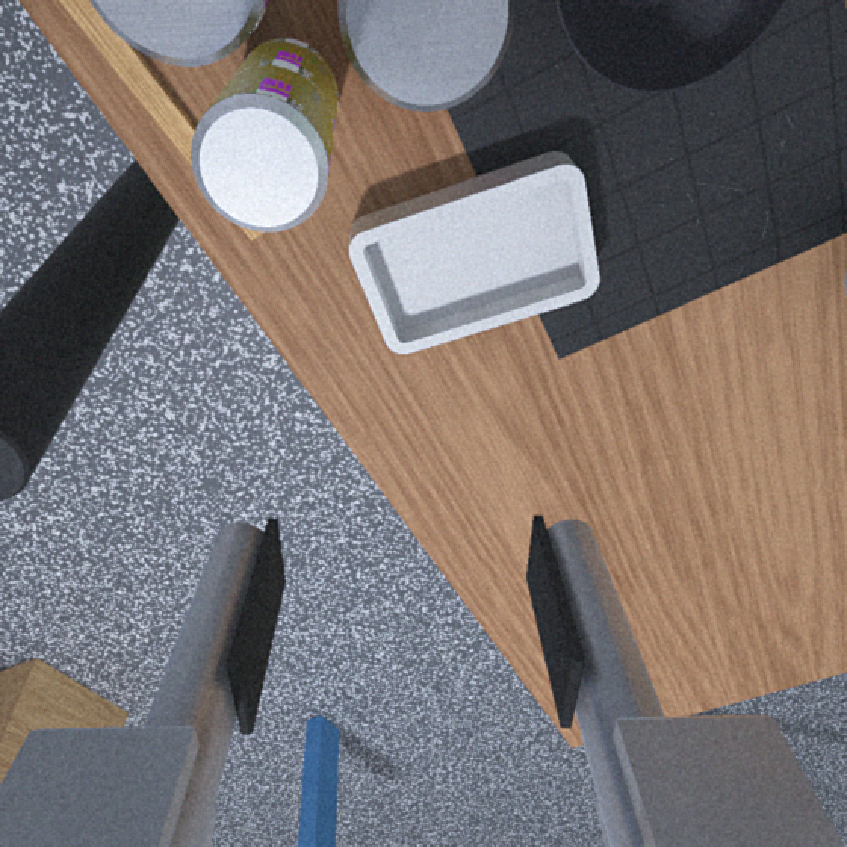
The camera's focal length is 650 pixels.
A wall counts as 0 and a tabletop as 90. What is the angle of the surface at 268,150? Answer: 90 deg
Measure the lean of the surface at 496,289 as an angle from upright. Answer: 90 deg
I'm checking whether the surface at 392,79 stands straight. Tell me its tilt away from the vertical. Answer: 90 deg
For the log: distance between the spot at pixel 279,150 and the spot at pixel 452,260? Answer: 18.3 centimeters
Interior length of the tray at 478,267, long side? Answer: 12.7 centimeters
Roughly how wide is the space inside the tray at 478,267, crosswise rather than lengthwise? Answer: 7.3 centimeters
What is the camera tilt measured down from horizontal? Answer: 51 deg
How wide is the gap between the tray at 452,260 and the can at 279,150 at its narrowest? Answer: 5.2 centimeters
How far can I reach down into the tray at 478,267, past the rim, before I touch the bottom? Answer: 1.7 centimeters
